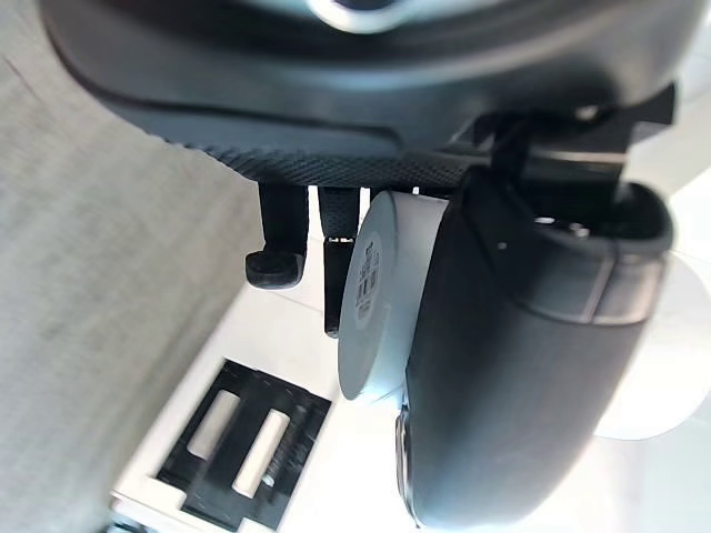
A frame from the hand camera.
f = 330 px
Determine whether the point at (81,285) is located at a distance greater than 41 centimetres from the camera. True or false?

True.

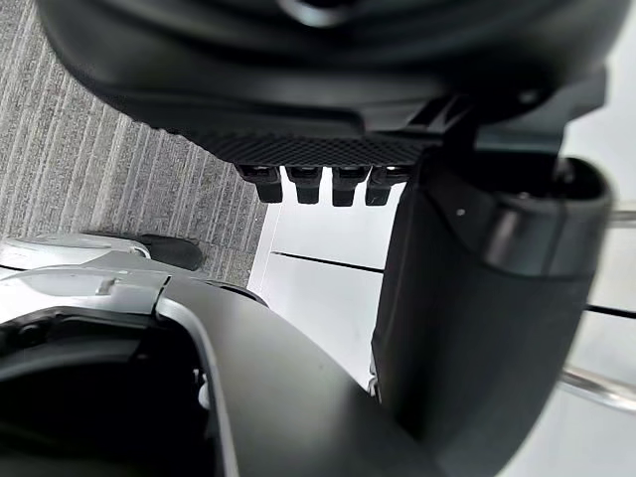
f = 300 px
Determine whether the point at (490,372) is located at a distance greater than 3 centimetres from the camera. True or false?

True.

